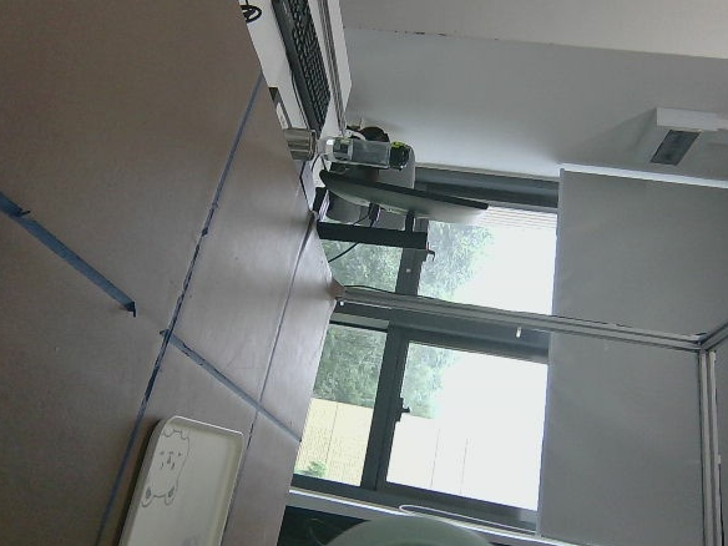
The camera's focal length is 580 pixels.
Can you measure the point at 92,349 to the point at 28,198? Measure in inches. Leave out the unit. 6.3
The point at 294,193 and the point at 135,70: which of them is farther from the lens? point at 294,193
is the point at 183,372 behind the point at 114,52 depth-wise
Return a boolean. True
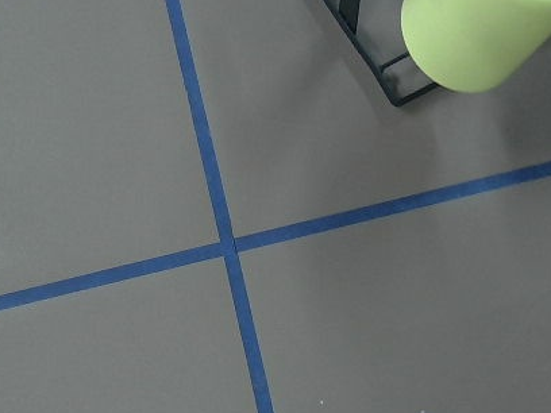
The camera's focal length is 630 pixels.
Can you measure the point at 309,289 to the point at 526,184? Measure in inches. Leave out the unit. 6.4
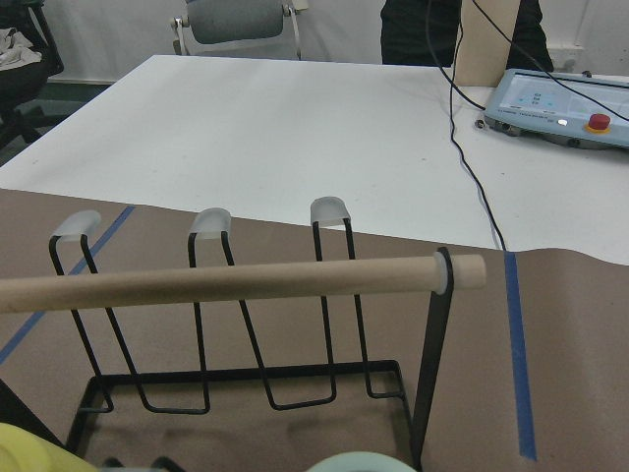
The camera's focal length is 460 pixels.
Can you measure the point at 254,262 to the point at 569,322? Measure in inches. Leave out the unit. 10.8
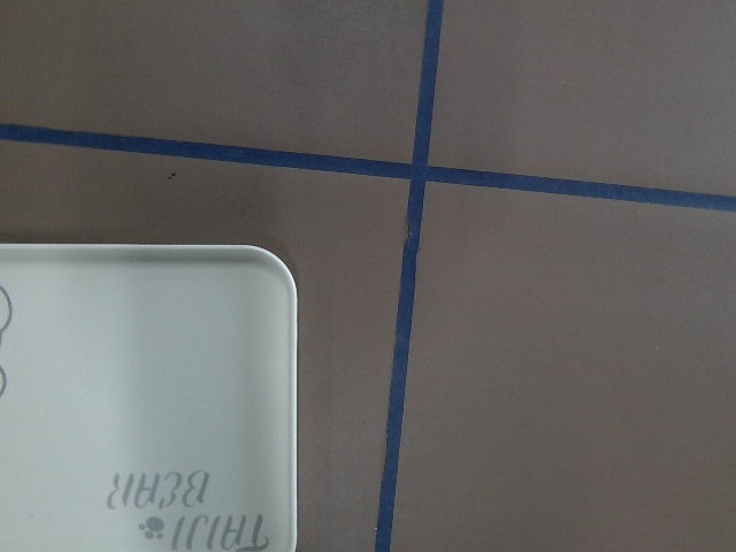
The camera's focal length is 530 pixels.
Can you measure the point at 666,37 to the point at 260,307? Measure in inches. Leave out the unit. 12.8
